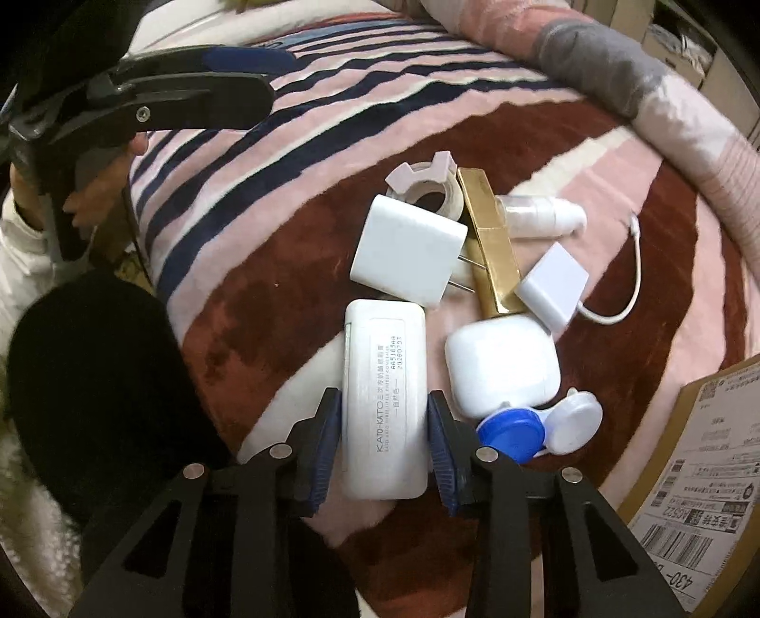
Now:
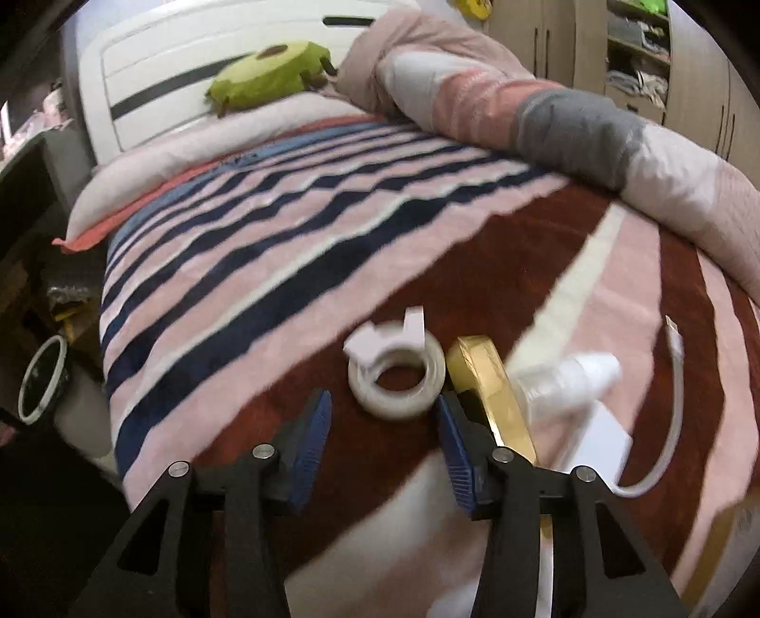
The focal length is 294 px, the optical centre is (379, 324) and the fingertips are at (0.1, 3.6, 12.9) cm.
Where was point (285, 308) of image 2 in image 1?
[330, 147]
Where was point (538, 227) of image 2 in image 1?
[544, 120]
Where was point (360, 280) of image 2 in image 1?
[394, 131]
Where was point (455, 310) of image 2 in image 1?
[465, 156]
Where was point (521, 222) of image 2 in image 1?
[529, 113]
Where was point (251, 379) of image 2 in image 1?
[304, 190]
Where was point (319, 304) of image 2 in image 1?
[360, 143]
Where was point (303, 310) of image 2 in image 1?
[347, 147]
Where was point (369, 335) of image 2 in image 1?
[405, 172]
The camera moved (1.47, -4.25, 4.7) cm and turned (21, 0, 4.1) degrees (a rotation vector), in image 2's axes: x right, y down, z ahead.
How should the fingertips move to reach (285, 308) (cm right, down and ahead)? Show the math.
Match in image 1: (330, 147)
Lens distortion: too large to triangulate
Depth ≈ 16.9 cm
Right of the camera ≈ -5.6 cm
Down from the camera ≈ -1.0 cm
Offset = (right, down, depth) - fingertips = (-5.6, -1.0, 16.9) - (0.1, 3.6, 12.9) = (-5.7, -4.6, 4.0) cm
Would closing now pinch that exact spot? no
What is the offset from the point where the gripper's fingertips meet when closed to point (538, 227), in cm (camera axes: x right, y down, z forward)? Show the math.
Match in image 1: (544, 120)
Lens distortion: too large to triangulate
Depth ≈ 20.9 cm
Right of the camera ≈ 13.3 cm
Down from the camera ≈ -8.1 cm
Offset = (right, down, depth) - fingertips = (13.3, -8.1, 20.9) - (0.1, 3.6, 12.9) = (13.2, -11.7, 8.0) cm
Would closing now pinch that exact spot? no
